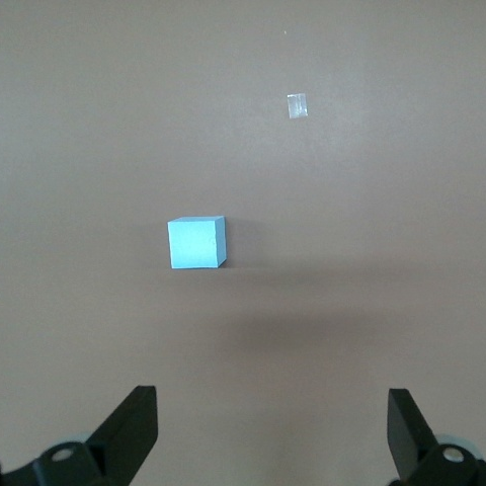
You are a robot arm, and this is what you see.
Q: gripper pushed 6in where it points... still short of the blue block? (Y/N)
A: Y
Q: Q: in the tool frame, how should the end effector translate to align with the blue block, in inches? No need to be exact. Just the number. Count right and up as positive.
A: (-5, 2)
